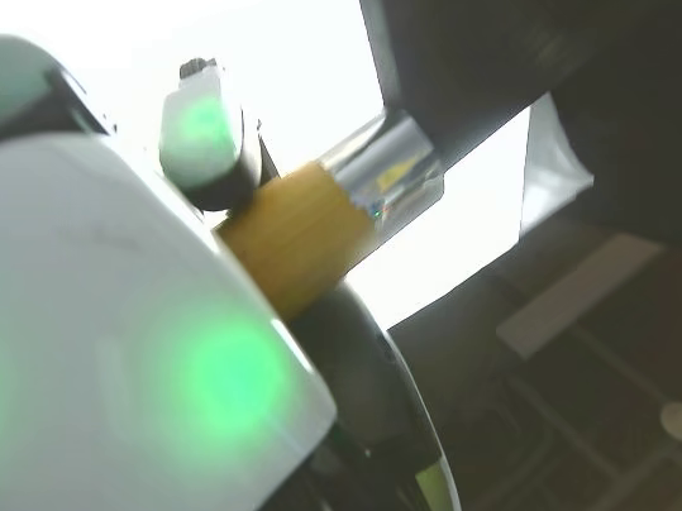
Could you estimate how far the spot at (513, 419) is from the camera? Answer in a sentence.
The depth is 2.09 metres.
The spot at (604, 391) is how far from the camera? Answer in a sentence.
It's roughly 1.98 metres from the lens.
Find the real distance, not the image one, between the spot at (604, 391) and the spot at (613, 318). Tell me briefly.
Estimated: 0.40 metres.
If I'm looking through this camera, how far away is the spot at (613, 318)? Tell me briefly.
Roughly 2.13 metres from the viewpoint.
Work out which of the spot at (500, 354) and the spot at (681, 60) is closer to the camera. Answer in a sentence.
It's the spot at (681, 60).
